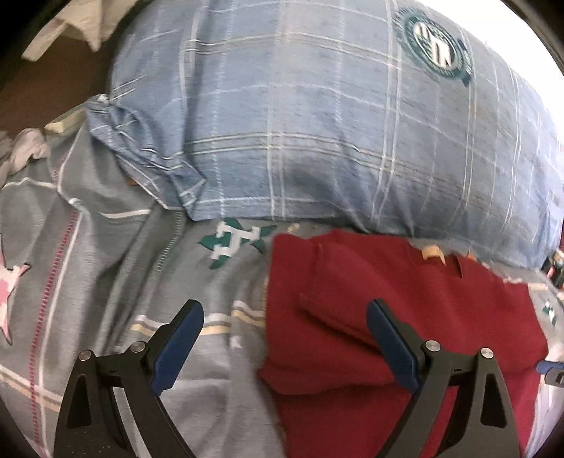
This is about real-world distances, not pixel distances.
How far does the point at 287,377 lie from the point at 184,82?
0.314 m

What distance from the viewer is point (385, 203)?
10.76 inches

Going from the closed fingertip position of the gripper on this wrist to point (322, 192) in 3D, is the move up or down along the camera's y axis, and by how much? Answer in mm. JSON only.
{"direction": "up", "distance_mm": 93}

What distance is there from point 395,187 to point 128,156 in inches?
13.60

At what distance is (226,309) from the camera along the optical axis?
0.169 meters

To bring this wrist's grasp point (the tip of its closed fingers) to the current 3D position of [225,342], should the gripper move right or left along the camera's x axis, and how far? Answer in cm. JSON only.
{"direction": "left", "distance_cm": 4.6}

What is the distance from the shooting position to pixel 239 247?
0.242 metres

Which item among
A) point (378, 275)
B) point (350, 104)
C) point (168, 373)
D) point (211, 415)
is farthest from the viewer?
point (350, 104)

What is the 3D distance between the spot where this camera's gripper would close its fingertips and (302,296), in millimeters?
41

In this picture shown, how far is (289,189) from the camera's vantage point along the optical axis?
27.2 centimetres

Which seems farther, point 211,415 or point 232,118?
point 232,118

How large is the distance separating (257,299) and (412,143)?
271 mm

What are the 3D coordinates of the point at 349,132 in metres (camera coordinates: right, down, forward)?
(0.079, -0.130, 0.235)

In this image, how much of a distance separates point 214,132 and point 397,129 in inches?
9.26

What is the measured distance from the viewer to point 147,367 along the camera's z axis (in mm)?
56

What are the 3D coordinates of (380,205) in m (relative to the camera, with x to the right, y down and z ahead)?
(0.131, -0.045, 0.276)

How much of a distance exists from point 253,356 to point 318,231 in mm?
178

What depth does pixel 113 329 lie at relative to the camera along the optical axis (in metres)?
0.130

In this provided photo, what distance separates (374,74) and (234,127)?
197 mm

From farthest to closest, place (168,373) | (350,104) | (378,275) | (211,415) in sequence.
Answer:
(350,104) → (378,275) → (211,415) → (168,373)

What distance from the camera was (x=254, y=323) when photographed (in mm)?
168

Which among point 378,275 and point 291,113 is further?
point 291,113

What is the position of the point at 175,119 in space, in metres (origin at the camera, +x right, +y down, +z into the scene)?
(-0.130, -0.143, 0.209)

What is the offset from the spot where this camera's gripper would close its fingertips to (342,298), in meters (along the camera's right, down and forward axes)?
(0.045, 0.011, 0.027)

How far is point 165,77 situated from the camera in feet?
0.626

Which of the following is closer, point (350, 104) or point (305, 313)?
point (305, 313)

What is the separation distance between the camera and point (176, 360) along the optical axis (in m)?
0.072
